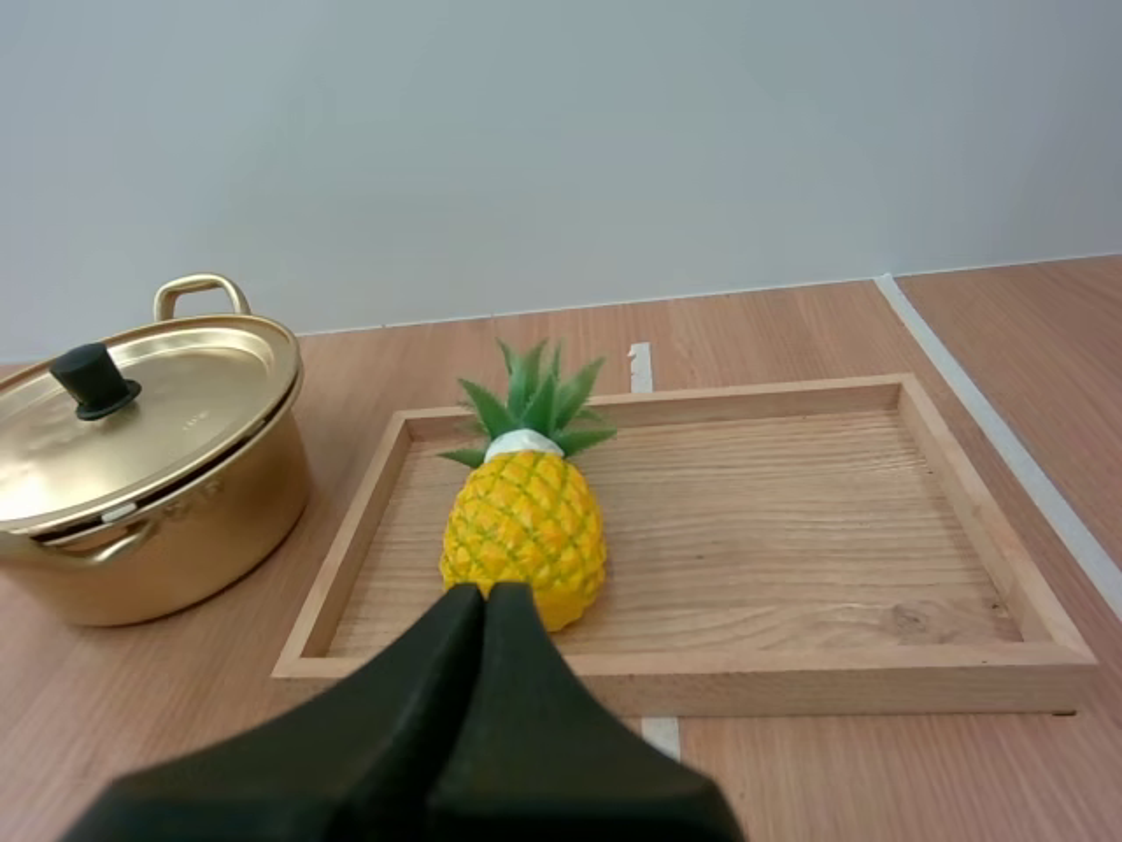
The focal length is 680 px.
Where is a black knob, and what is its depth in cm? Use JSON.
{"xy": [88, 372], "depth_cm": 28.4}
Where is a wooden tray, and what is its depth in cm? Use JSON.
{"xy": [816, 556], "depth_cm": 26.3}
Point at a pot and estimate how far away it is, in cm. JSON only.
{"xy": [153, 465], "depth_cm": 26.6}
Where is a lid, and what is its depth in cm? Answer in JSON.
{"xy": [102, 428], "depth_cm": 28.7}
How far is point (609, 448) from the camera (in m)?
0.336
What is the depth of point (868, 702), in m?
0.214
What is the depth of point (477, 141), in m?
0.416
